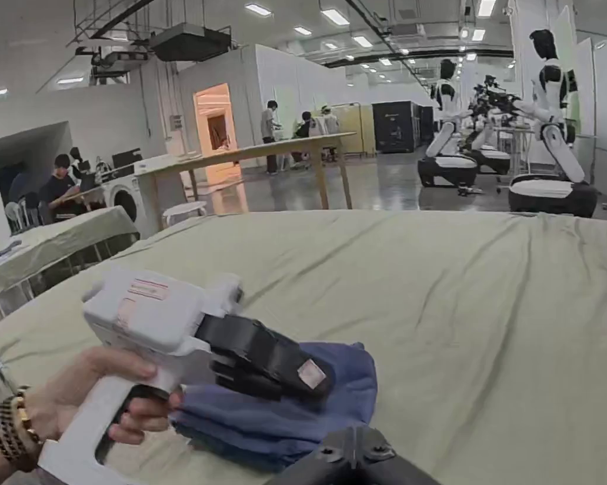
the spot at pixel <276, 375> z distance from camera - 25.8cm
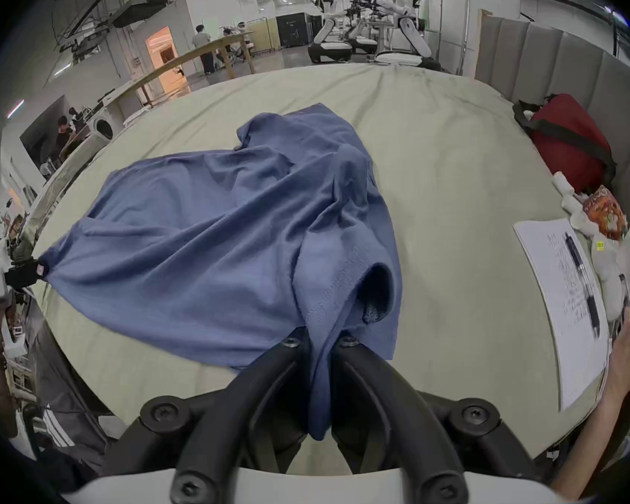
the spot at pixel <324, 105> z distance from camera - 32.3cm
